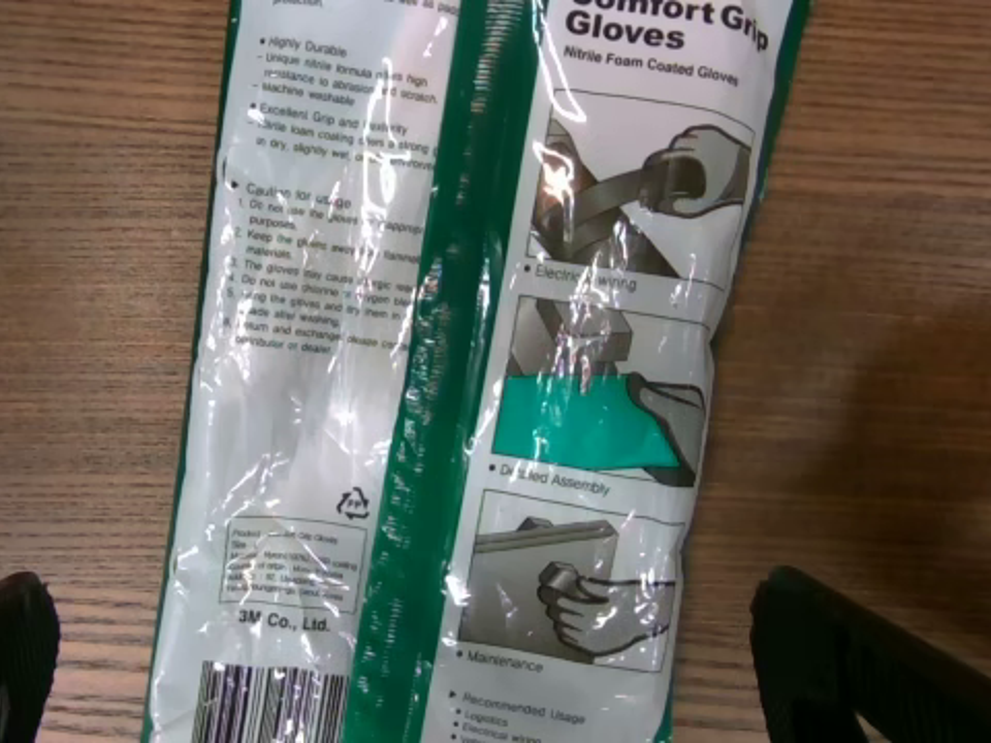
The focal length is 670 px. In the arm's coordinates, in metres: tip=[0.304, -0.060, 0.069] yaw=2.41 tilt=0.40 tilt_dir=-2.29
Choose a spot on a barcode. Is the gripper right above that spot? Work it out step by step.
Barcode: at (265, 704)
Spot straight below the gripper: (403, 496)
Error right in the picture ≈ -0.034 m
Error up in the picture ≈ -0.053 m
Picture right, in the arm's axes = (cos(yaw), sin(yaw)) = (cos(2.41), sin(2.41)) = (-0.744, 0.668)
Picture up, in the arm's axes = (-sin(yaw), cos(yaw)) = (-0.668, -0.744)
Move = error right · picture right + error up · picture up = -0.034 · (-0.744, 0.668) + (-0.053) · (-0.668, -0.744) = (0.061, 0.017) m
Goal = tip + move = (0.304, -0.060) + (0.061, 0.017) = (0.365, -0.043) m
Distance to move = √(0.061² + 0.017²) = 0.063 m
Lined up (within 0.02 m)? 0.063 ≥ 0.02, so no
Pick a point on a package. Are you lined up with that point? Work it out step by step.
Package: at (494, 155)
Spot straight below the gripper: (403, 496)
Error right in the picture ≈ 0.020 m
Error up in the picture ≈ 0.081 m
Picture right, in the arm's axes = (cos(yaw), sin(yaw)) = (cos(2.41), sin(2.41)) = (-0.744, 0.668)
Picture up, in the arm's axes = (-sin(yaw), cos(yaw)) = (-0.668, -0.744)
Move = error right · picture right + error up · picture up = 0.020 · (-0.744, 0.668) + 0.081 · (-0.668, -0.744) = (-0.069, -0.047) m
Goal = tip + move = (0.304, -0.060) + (-0.069, -0.047) = (0.235, -0.107) m
Distance to move = √((-0.069)² + (-0.047)²) = 0.083 m
Lined up (within 0.02 m)? 0.083 ≥ 0.02, so no
